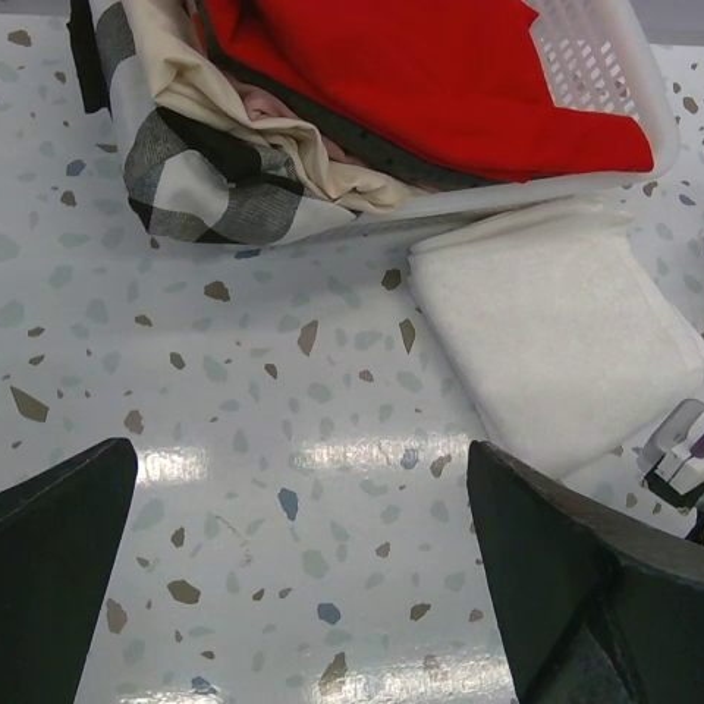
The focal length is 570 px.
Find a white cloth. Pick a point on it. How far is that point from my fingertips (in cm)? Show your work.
Where the fingertips would meet: at (298, 451), depth ≈ 14.8 cm
White cloth: at (571, 352), depth ≈ 40.5 cm
Ahead = object depth − fingertip depth = 40.5 − 14.8 = 25.7 cm
Right of the fingertips ≈ 17.9 cm
Down from the fingertips ≈ -2.7 cm
Total distance = √(ahead² + right² + down²) = √(25.7² + 17.9² + (-2.7)²) = 31.4 cm
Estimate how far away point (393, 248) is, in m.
0.444
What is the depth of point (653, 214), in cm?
48.7
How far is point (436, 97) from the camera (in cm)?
32.6
